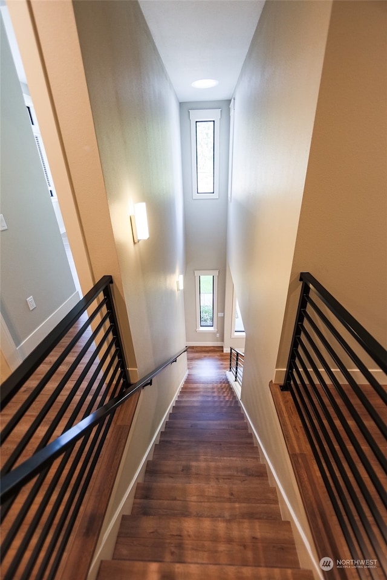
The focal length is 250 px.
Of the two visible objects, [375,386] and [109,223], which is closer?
[375,386]

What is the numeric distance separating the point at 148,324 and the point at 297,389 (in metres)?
1.28

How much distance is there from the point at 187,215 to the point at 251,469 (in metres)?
4.91

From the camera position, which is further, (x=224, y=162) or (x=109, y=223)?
(x=224, y=162)

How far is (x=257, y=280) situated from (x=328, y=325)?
1.24 m

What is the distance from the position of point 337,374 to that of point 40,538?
1.83 m

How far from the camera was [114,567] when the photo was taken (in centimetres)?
122

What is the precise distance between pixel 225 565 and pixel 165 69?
4.44 m

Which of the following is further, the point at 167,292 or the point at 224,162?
the point at 224,162

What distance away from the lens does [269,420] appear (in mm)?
1915

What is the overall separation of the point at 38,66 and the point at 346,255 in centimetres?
172

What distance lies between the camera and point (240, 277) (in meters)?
3.66

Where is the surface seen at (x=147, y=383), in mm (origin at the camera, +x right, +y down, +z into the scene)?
(-367, 751, 2010)

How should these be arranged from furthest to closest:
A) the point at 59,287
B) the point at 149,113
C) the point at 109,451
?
the point at 59,287 > the point at 149,113 > the point at 109,451

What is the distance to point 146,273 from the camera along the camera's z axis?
2.13m

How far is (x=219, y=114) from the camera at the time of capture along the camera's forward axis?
4.78m

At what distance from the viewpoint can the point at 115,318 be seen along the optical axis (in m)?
1.62

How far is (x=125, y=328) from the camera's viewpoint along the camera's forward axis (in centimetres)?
169

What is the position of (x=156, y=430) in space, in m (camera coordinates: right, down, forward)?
(-0.37, 1.39, 2.48)

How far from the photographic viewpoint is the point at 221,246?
600 centimetres

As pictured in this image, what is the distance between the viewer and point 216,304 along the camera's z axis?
22.3 ft

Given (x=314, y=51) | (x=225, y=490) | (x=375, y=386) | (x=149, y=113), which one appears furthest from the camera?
(x=149, y=113)

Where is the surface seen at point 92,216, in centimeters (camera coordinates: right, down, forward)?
(-54, -39, 133)
